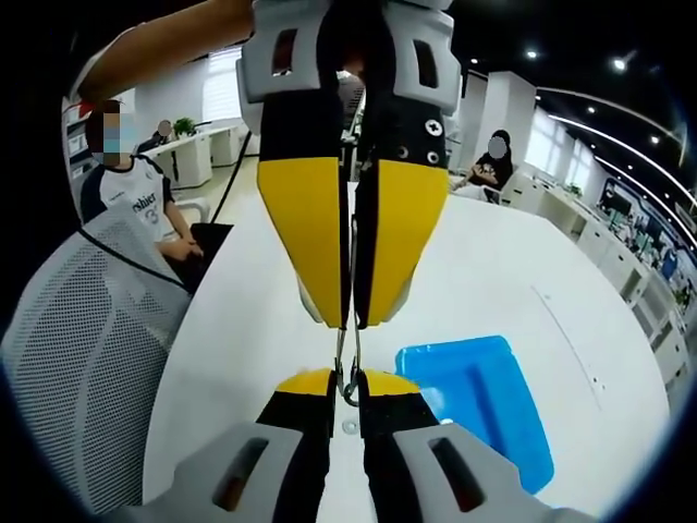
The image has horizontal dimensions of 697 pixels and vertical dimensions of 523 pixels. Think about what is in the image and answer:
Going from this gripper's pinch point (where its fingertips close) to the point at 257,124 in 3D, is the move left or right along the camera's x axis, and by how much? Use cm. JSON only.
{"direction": "left", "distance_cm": 3.1}

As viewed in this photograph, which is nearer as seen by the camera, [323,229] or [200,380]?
[323,229]

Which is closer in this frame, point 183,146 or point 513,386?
point 513,386

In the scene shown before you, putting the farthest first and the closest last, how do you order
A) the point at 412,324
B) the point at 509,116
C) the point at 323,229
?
the point at 509,116
the point at 412,324
the point at 323,229

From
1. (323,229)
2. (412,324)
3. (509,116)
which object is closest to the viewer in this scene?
(323,229)

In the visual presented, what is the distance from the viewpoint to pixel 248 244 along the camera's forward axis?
35.4 cm

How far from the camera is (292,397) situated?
7.5 centimetres

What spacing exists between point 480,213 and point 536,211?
8.495 ft

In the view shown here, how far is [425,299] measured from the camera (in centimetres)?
29.9

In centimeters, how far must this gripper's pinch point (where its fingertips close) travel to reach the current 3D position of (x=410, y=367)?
8.0

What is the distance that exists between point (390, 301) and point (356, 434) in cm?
16.3

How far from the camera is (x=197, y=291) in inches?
10.18

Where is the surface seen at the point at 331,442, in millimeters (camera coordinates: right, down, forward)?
(-16, 145, 149)

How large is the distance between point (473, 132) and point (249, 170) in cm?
415.3

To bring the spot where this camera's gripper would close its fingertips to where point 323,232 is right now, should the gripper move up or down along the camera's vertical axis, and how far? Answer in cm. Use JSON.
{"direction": "up", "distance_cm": 7.0}

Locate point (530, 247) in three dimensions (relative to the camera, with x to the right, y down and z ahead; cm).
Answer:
(48.3, -5.1, 48.2)

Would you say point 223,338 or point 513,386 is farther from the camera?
point 223,338

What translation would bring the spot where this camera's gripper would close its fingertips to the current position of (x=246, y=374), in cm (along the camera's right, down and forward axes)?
(-10.5, 4.2, 6.3)

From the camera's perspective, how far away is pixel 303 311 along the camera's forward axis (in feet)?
0.859

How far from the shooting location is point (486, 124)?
3.063 m

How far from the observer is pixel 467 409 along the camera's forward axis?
17.4 centimetres

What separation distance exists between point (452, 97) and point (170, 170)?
153.41 inches

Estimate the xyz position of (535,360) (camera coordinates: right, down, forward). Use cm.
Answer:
(25.0, 12.7, 22.0)

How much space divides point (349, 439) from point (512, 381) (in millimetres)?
157

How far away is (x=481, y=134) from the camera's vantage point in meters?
3.246

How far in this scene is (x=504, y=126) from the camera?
277.5 centimetres

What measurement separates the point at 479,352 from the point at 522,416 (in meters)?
0.085
